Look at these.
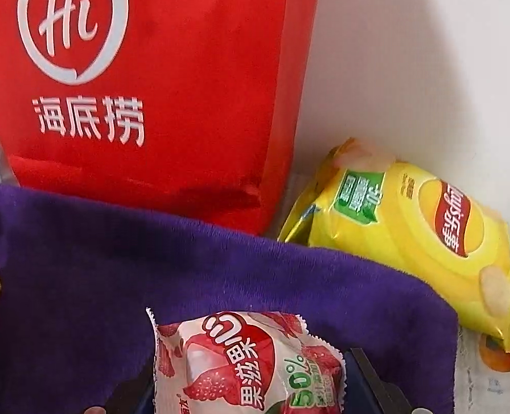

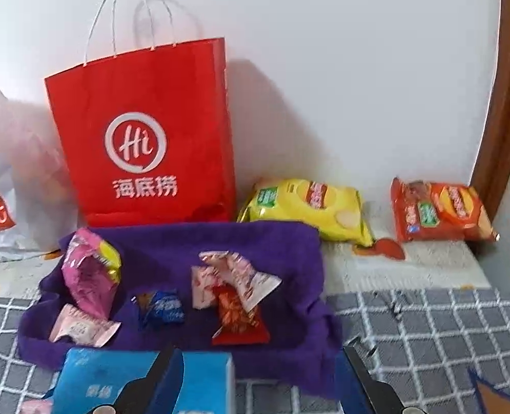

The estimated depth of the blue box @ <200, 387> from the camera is 20.3 centimetres.
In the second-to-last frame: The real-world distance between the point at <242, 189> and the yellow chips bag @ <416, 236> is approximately 11.0 centimetres.
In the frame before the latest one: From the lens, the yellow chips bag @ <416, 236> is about 17.8 centimetres away.
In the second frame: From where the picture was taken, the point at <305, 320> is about 28.8 centimetres away.
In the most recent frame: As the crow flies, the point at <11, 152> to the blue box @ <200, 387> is 40.1 centimetres.
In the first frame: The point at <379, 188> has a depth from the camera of 19.4 centimetres.
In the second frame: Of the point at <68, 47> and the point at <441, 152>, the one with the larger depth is the point at <441, 152>.
